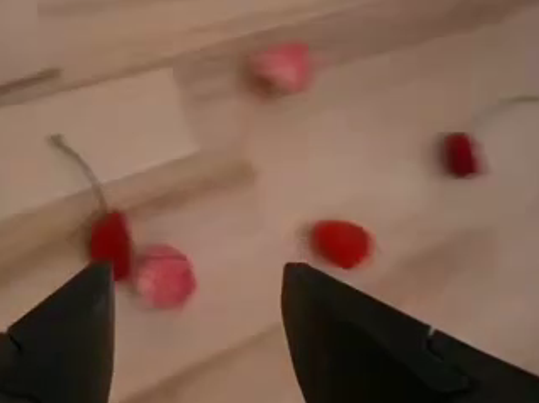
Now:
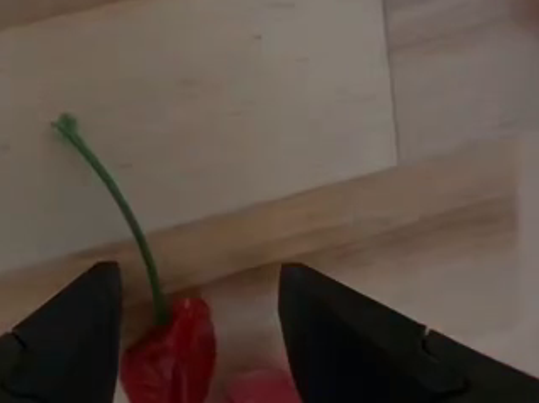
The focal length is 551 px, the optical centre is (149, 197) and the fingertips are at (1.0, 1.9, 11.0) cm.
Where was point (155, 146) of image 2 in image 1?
[95, 145]
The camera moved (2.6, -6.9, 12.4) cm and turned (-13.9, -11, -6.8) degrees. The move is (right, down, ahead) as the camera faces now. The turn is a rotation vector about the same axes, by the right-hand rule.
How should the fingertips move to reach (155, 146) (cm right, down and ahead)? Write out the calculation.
In image 1: (95, 145)
Lens distortion: small
With the camera's turn undone = (95, 145) rotated by (13.9, 11, 6.8) degrees = (217, 4)
Shift in y = 4 - 146 = -142 px
Pixels from centre = 4 - 197 = -193 px
Depth = (focal length * move down - pixels from centre * move ahead) / shift = (551 * (-6.9) - (-193) * 12.4) / (-142) = (-3801.9 - (-2393.2)) / (-142) = -1408.7 / (-142) = 9.9 cm
Right of the camera = (x - centre x) * depth / focal length = (155 - 149) * 9.9 / 551 = 0.1 cm
Down from the camera = (y - centre y) * depth / focal length = (146 - 197) * 9.9 / 551 = -0.9 cm
Offset = (right, down, depth) - fingertips = (0.1, -0.9, 9.9) - (1.0, 1.9, 11.0) = (-0.9, -2.8, -1.1) cm
Between the fingers? no
